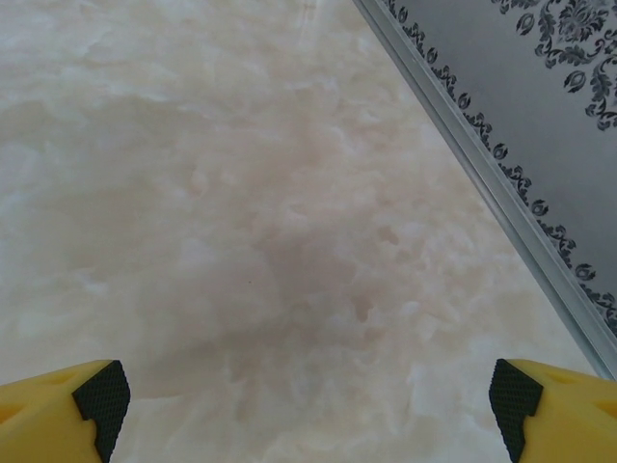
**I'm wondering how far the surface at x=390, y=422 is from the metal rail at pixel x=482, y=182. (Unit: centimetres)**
17.4 cm

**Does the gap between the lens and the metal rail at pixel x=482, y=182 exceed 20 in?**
No

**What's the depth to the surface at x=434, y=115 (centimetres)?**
28.5 cm

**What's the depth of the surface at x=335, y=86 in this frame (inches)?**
10.7 in

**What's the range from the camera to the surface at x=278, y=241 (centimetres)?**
20.8 cm

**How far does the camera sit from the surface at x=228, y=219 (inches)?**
8.2 in

